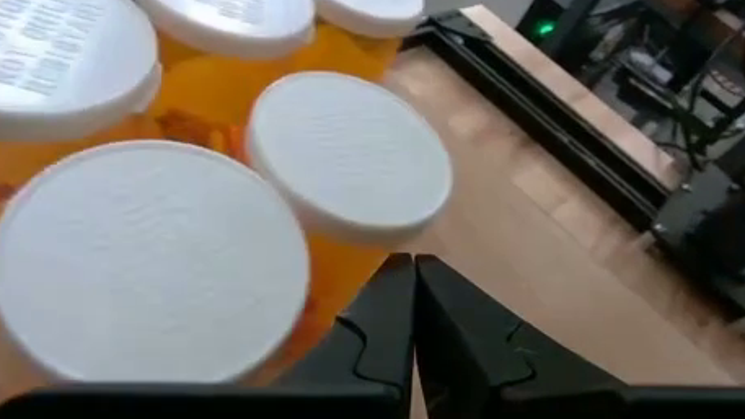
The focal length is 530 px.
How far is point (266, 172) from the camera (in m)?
0.095
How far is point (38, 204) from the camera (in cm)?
7.4
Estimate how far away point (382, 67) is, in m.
0.168
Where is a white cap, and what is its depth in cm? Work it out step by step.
Location: (346, 149)
Edge pixels: (276, 83), (421, 228)
Size in the image = √((421 - 276)² + (228 - 83)²) = 205 px
True size ≈ 4.2 cm
Depth = focal length × true size / size in the image = 530 × 4.2 / 205 = 10.9 cm
